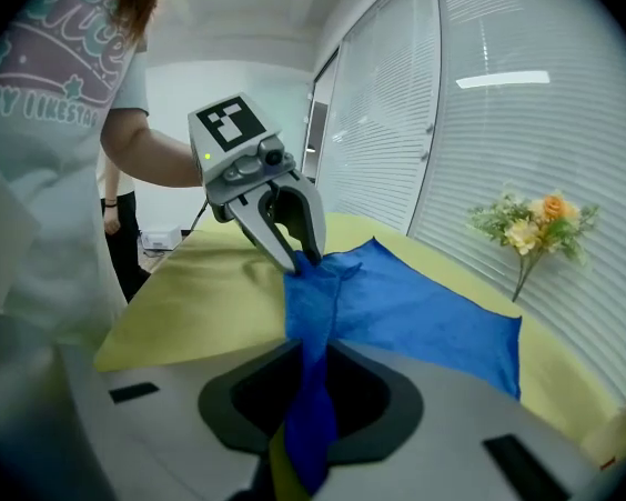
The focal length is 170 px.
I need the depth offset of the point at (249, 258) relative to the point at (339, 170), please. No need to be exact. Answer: Approximately -85 cm.
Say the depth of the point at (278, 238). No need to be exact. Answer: It's 17 cm away.
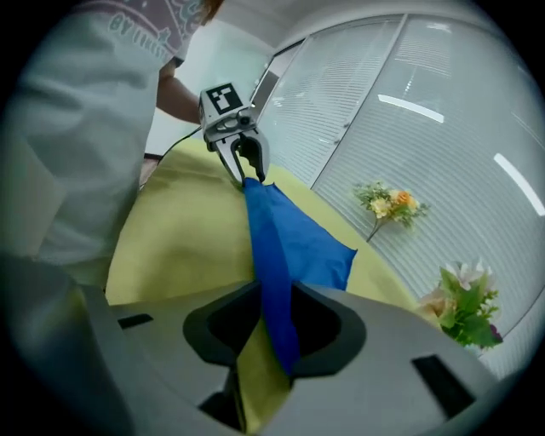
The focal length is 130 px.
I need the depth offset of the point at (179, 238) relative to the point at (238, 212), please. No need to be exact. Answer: Approximately -9 cm.
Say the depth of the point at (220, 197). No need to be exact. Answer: It's 21 cm away.
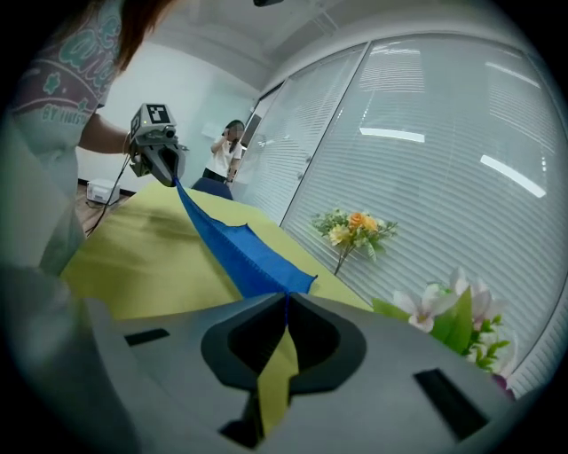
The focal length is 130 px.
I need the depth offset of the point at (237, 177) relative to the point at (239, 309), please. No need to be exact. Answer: Approximately 136 cm.
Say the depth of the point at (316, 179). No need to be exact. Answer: It's 58 cm away.
